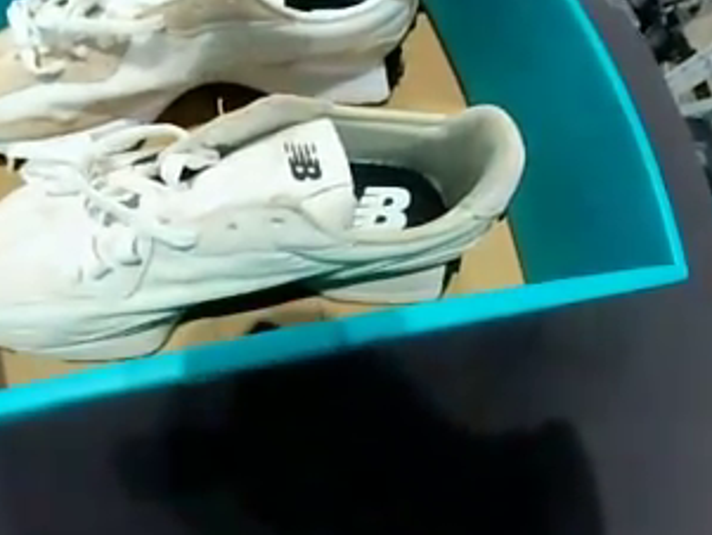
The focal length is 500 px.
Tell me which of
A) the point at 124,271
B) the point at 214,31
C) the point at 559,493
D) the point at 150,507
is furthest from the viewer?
the point at 559,493

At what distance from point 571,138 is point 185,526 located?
320 millimetres

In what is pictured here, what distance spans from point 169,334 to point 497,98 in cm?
26.5

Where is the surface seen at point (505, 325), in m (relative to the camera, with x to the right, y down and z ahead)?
(0.102, 0.035, 0.330)

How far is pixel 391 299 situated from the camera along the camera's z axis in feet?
0.95

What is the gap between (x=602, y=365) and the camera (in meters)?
0.35

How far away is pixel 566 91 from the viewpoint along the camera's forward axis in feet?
0.86

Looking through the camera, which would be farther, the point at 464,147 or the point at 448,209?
the point at 448,209

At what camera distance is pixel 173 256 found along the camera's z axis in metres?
0.19

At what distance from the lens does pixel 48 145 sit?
186mm

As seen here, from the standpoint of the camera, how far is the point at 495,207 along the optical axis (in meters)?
0.22

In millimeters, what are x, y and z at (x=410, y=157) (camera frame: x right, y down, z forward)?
(31, -60, 268)

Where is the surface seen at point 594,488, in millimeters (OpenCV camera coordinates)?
(193, 151, 325)

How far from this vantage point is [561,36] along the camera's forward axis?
0.826 ft

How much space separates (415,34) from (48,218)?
30.1cm

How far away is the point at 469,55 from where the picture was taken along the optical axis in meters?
0.34

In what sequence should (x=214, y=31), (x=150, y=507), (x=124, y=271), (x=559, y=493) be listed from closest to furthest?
(x=124, y=271)
(x=214, y=31)
(x=150, y=507)
(x=559, y=493)

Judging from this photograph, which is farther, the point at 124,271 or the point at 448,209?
the point at 448,209

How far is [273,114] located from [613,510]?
0.37 m

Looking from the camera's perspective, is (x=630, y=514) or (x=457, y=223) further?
(x=630, y=514)

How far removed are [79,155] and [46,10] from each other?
87mm

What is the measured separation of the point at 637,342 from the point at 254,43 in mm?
349

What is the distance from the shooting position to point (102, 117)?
0.816 feet
